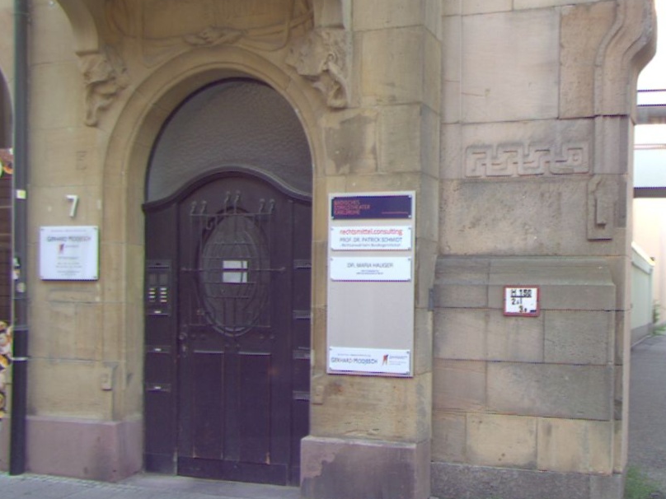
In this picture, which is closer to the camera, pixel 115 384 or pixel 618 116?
pixel 618 116

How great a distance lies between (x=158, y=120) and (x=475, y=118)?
8.53ft

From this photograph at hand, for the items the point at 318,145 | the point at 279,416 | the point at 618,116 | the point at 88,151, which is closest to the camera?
the point at 618,116

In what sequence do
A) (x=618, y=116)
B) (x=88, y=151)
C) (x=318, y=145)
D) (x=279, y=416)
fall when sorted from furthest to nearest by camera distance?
1. (x=88, y=151)
2. (x=279, y=416)
3. (x=318, y=145)
4. (x=618, y=116)

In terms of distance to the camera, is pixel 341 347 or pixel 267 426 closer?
pixel 341 347

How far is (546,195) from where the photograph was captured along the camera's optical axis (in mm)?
5368

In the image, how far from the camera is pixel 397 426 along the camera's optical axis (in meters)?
5.36

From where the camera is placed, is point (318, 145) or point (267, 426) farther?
point (267, 426)

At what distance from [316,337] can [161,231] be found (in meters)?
1.75

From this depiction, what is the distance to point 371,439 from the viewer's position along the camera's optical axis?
5418mm

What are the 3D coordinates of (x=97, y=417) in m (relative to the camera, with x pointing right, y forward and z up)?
(-1.78, 6.40, -1.24)

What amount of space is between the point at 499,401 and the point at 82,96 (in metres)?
3.84

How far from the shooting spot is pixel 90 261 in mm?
6516

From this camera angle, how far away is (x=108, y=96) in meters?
6.51

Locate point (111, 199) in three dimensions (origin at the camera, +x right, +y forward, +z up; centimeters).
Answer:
(-167, 654, 35)

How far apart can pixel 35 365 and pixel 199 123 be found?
2.54 m

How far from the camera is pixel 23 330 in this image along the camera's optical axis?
6746 mm

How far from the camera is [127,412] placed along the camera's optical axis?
6.61 metres

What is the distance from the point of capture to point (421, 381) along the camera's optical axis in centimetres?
556

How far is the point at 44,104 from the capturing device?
6.72 metres

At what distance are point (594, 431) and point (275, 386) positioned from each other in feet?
7.68

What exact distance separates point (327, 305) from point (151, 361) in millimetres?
1787

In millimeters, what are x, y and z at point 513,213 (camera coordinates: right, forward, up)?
(1241, 5478, 239)
